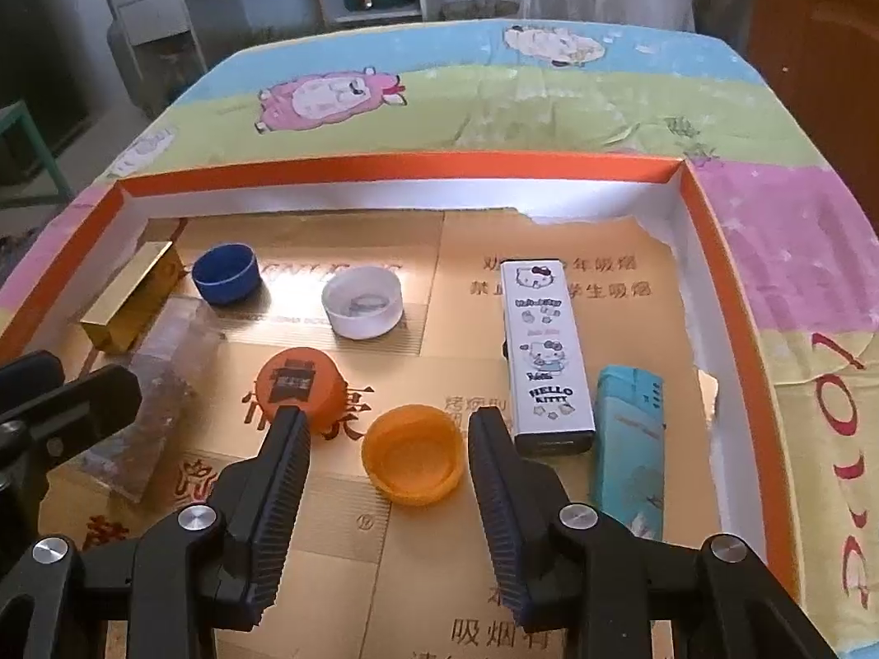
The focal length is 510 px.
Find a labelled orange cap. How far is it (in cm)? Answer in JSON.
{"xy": [299, 383], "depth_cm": 16.5}
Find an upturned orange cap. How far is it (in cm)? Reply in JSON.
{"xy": [412, 452], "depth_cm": 14.9}
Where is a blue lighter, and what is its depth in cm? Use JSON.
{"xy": [629, 432], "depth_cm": 13.6}
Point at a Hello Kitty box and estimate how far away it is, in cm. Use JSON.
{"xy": [544, 353], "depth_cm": 15.9}
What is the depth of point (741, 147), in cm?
25.5
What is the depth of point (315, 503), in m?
0.149
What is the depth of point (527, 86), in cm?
32.9
